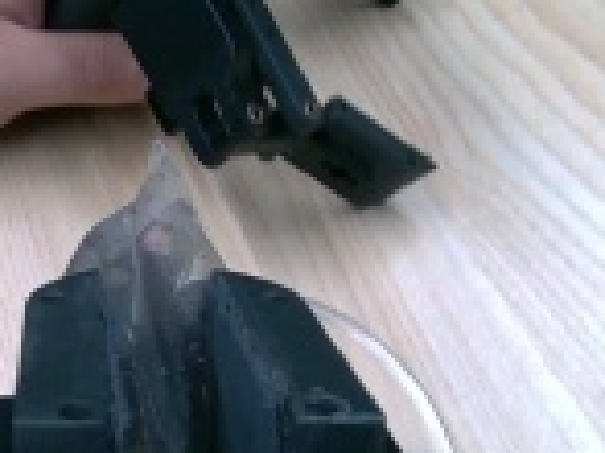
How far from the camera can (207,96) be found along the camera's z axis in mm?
240

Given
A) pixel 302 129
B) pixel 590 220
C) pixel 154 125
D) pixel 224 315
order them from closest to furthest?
pixel 224 315, pixel 302 129, pixel 590 220, pixel 154 125

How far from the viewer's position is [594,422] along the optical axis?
239mm

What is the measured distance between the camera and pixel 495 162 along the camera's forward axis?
0.970 ft

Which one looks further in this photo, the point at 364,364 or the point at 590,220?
the point at 590,220

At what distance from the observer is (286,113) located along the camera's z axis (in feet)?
0.799

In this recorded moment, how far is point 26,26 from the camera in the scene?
281 mm

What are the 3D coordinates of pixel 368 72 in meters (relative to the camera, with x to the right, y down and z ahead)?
(0.020, -0.053, 0.324)

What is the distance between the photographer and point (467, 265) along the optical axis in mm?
271

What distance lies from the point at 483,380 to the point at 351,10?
0.519ft

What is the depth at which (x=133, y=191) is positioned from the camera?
0.962 feet

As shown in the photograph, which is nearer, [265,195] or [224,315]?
[224,315]

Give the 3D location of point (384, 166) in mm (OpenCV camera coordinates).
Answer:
(21, -16, 265)

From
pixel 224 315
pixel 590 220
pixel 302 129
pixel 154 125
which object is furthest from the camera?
pixel 154 125

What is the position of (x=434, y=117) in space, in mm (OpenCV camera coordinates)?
(40, -35, 309)

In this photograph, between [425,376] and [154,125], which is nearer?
[425,376]

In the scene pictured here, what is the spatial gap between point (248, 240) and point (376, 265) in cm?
3.8

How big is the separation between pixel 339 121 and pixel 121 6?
6.7cm

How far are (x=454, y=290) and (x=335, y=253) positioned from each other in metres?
0.035

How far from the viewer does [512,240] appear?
0.276 m

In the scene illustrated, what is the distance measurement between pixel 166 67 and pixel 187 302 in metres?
0.153

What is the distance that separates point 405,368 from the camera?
24.9 cm
